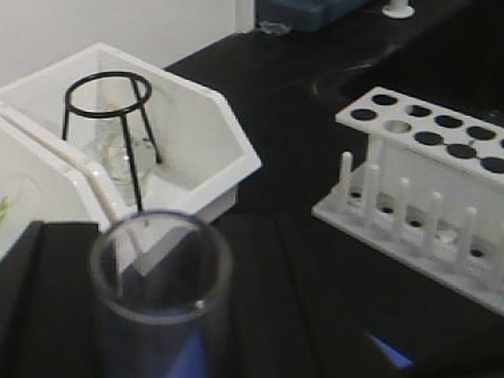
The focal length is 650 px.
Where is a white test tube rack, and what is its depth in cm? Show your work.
Position in the image: (468, 198)
Opposite edges: (432, 277), (485, 122)
Apparent size = sqrt((485 - 432)^2 + (277 - 122)^2) = 164 px
Real size: about 13.8 cm
Depth = focal length * real size / apparent size = 650 * 13.8 / 164 = 54.7 cm
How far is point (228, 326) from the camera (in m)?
0.090
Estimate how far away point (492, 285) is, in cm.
52.1
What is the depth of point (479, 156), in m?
0.527
